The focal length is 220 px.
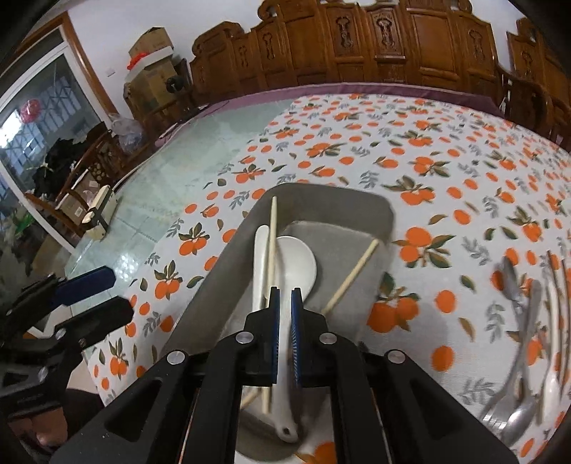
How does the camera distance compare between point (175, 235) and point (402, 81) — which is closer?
point (175, 235)

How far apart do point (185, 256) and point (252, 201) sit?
0.384 feet

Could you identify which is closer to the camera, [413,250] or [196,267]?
[413,250]

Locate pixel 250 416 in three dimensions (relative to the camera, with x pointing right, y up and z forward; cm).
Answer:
(-2.7, -14.1, 13.3)

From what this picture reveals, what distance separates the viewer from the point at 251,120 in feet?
1.722

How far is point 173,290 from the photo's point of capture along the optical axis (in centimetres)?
24.2

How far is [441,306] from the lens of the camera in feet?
0.469

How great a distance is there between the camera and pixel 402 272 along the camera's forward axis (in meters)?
0.174

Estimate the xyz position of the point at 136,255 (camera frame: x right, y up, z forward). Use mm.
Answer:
(-259, -25, 323)

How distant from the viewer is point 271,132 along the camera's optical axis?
42.4cm

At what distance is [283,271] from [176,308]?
0.139 metres

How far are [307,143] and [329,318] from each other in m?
0.293

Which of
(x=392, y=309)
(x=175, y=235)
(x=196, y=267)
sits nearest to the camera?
(x=392, y=309)

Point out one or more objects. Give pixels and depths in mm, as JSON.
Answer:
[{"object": "grey metal tray", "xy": [228, 257], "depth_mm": 182}, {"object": "white spoon", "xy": [297, 263], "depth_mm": 187}]

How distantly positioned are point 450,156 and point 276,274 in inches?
11.75

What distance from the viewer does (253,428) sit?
12.6cm

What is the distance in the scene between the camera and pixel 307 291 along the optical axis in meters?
0.178

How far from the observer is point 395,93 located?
680 mm
